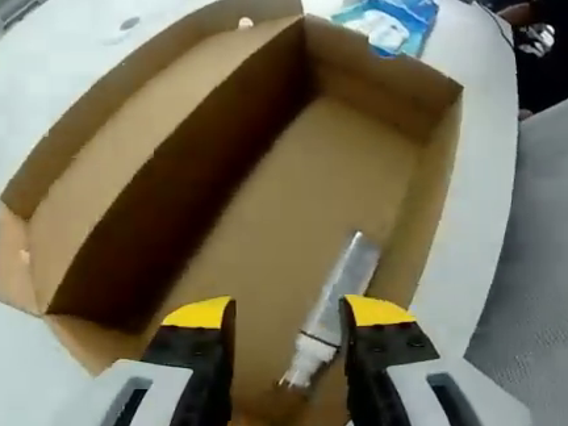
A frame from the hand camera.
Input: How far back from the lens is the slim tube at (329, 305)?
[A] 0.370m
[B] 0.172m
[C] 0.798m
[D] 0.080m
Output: [B] 0.172m
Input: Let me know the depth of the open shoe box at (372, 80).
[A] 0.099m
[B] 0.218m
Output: [B] 0.218m
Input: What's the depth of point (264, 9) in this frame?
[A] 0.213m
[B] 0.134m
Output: [A] 0.213m
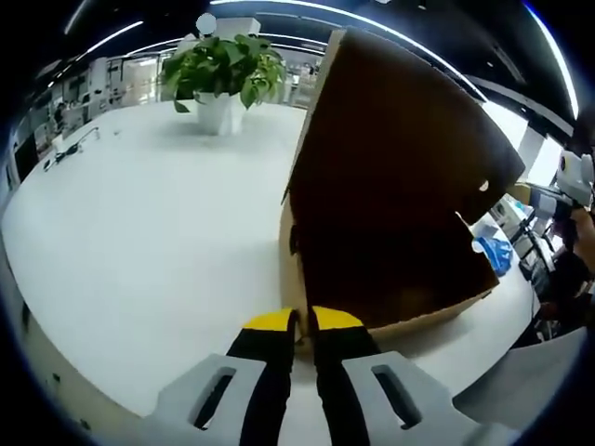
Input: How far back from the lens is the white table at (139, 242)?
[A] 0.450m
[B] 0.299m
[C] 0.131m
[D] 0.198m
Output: [D] 0.198m
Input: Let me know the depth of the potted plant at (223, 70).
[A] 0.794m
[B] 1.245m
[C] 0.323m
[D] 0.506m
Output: [C] 0.323m
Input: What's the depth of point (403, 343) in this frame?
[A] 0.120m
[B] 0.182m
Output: [B] 0.182m
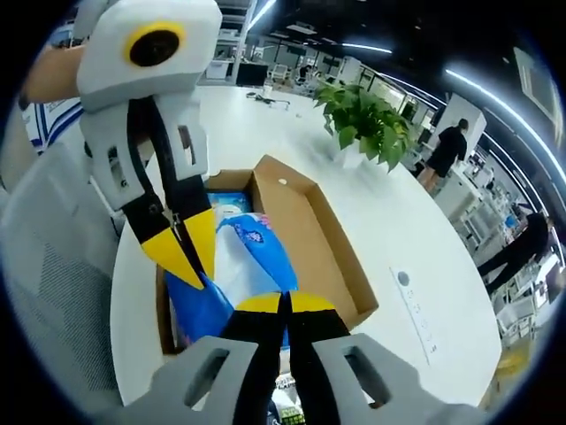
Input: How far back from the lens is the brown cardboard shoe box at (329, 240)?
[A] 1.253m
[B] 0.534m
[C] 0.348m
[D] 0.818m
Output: [C] 0.348m
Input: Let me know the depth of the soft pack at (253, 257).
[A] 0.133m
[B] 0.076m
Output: [A] 0.133m
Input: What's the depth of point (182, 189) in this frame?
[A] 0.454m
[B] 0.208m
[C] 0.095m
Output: [C] 0.095m
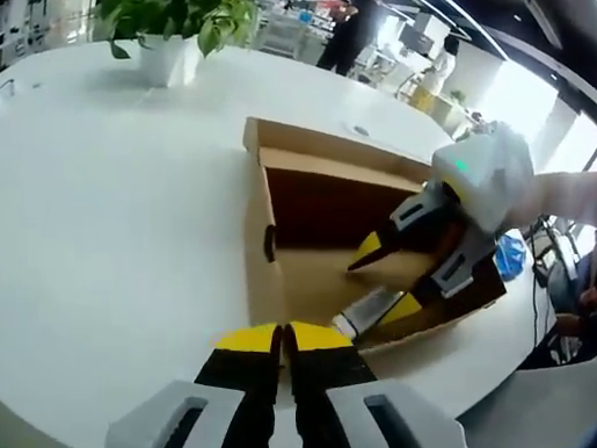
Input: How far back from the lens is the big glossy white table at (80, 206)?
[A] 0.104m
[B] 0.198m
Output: [B] 0.198m
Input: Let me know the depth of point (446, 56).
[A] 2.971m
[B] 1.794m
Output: [B] 1.794m
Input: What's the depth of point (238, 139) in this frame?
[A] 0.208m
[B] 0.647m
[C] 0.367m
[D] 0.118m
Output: [C] 0.367m
